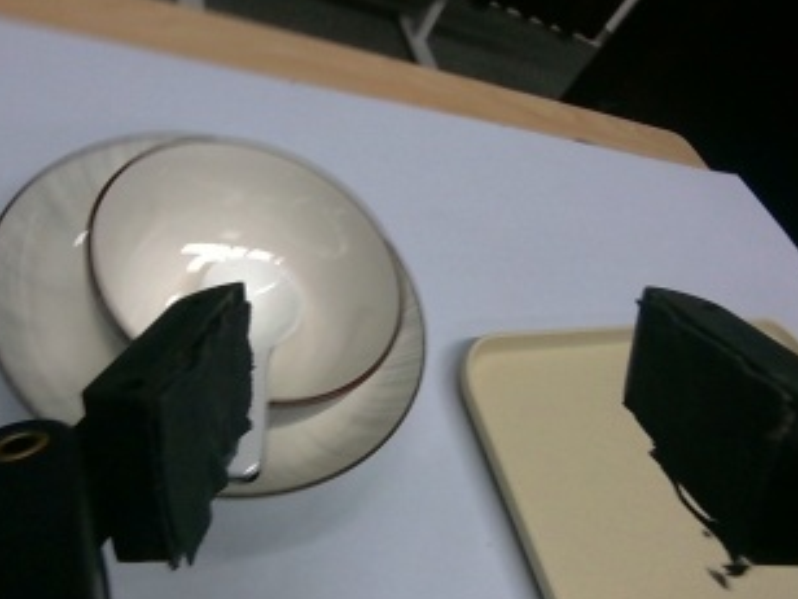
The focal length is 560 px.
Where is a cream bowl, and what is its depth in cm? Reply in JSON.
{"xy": [216, 200], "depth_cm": 23.5}
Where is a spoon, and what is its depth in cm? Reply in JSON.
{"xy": [273, 294], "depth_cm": 25.3}
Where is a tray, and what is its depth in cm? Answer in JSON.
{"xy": [623, 556], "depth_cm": 28.6}
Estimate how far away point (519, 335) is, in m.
0.33
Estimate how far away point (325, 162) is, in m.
0.36
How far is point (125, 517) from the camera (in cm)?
7.0
